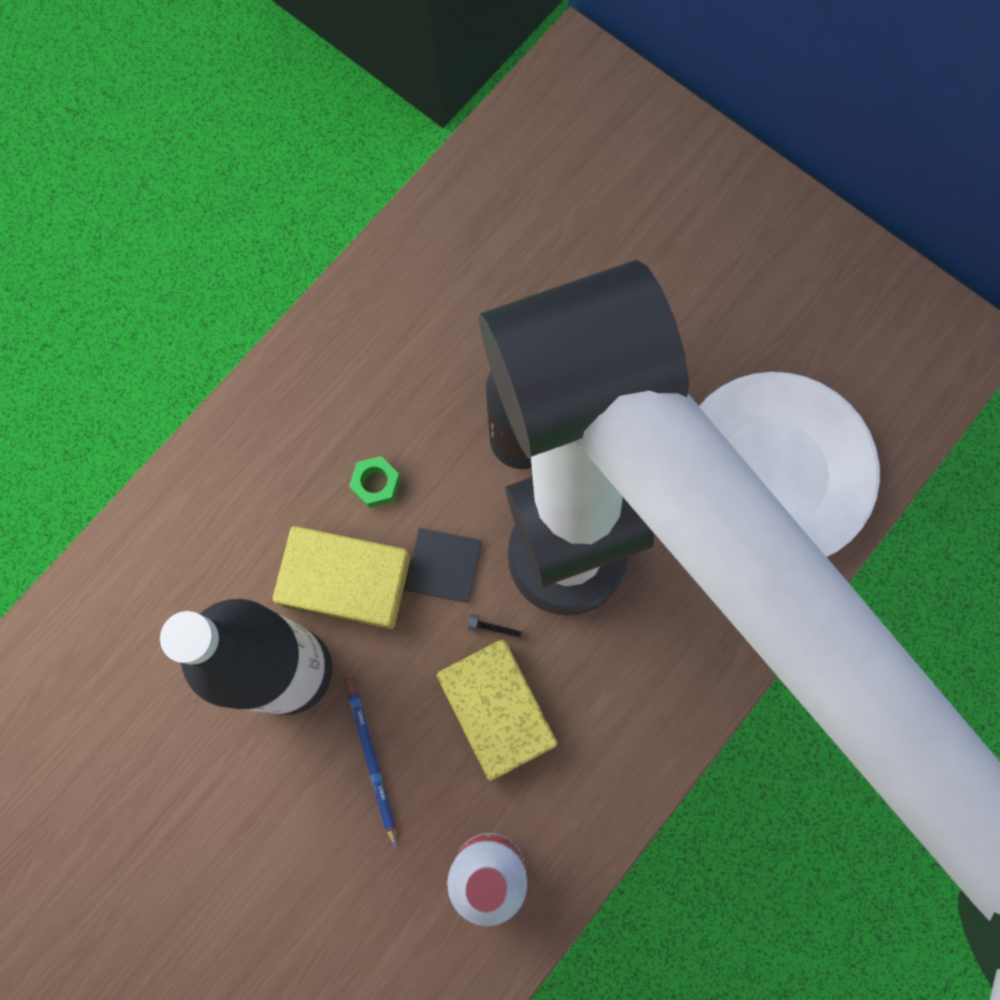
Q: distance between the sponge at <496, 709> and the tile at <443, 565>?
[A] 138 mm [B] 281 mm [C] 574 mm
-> [A] 138 mm
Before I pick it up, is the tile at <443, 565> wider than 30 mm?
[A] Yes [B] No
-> [A] Yes
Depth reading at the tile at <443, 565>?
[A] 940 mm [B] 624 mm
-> [A] 940 mm
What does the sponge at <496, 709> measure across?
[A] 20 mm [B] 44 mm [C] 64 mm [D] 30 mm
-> [C] 64 mm
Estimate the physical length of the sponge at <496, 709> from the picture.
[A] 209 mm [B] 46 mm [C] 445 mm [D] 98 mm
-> [D] 98 mm
